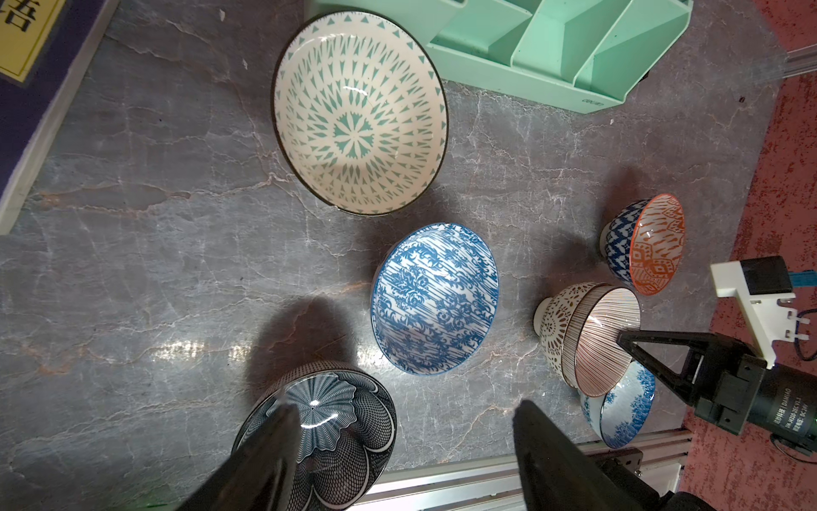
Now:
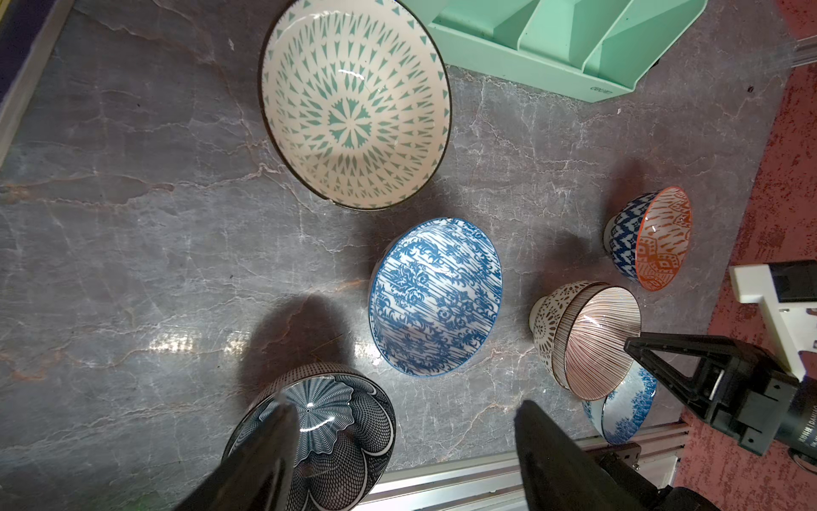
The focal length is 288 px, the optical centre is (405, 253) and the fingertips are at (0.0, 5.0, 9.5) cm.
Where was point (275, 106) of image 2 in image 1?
[285, 121]
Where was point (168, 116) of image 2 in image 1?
[187, 130]
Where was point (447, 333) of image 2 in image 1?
[446, 334]
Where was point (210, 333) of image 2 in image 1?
[221, 332]
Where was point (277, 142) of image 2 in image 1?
[287, 153]
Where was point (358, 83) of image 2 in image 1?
[362, 98]
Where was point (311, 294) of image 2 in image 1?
[316, 296]
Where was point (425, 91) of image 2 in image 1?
[423, 105]
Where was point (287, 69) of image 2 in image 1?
[296, 86]
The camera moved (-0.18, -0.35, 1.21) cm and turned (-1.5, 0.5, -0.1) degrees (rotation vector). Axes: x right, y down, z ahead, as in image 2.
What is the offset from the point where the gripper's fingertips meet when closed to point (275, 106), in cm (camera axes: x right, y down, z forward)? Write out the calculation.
Match in image 1: (285, 121)
Lens distortion: small
Corrected for the turn = (285, 121) rotated by (1.5, -0.5, 0.1) degrees = (281, 111)
Parallax in x = 281 − 275 = 6 px, too small to triangulate
Depth ≈ 15.8 cm
Right of the camera ≈ -7.1 cm
Down from the camera ≈ -7.6 cm
From the fingertips = (right, down, depth) − fingertips = (-7.1, -7.6, 15.8) − (0.0, 5.0, 9.5) = (-7.1, -12.6, 6.3) cm
Between the fingers? no
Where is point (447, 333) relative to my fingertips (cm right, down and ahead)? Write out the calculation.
Match in image 1: (446, 334)
Lens distortion: small
Corrected for the turn = (446, 334) rotated by (1.5, -0.5, 0.1) degrees = (443, 326)
Parallax in y = 326 − 333 = -7 px, too small to triangulate
Depth ≈ 25.8 cm
Right of the camera ≈ 3.8 cm
Down from the camera ≈ 6.7 cm
From the fingertips = (right, down, depth) − fingertips = (3.8, 6.7, 25.8) − (0.0, 5.0, 9.5) = (3.8, 1.7, 16.3) cm
Between the fingers? no
